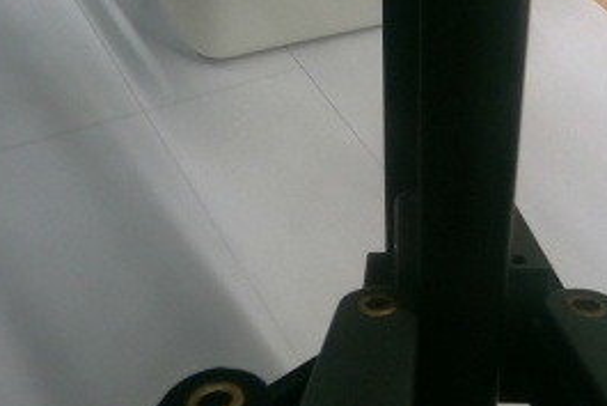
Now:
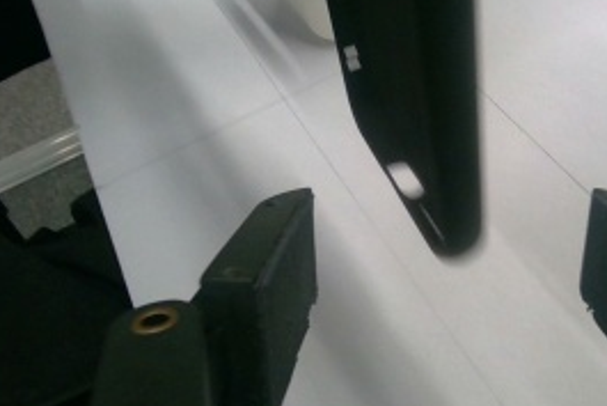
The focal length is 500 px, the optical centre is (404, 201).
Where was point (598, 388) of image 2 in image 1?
out of view
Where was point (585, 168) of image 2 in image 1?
hidden
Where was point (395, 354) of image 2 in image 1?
hidden
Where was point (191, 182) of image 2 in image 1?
[16, 194]
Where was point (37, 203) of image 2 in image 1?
out of view
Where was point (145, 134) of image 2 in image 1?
out of view
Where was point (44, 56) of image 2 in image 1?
out of view
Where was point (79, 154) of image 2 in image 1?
out of view
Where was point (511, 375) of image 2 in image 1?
out of view
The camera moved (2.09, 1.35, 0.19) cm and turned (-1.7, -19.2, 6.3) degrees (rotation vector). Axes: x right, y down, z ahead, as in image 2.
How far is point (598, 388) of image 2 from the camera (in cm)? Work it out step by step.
Same point in image 1: out of view, so can't triangulate
Depth ≈ 18.7 cm
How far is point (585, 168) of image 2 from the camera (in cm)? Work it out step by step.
Same point in image 1: hidden, so can't triangulate
Depth ≈ 24.1 cm
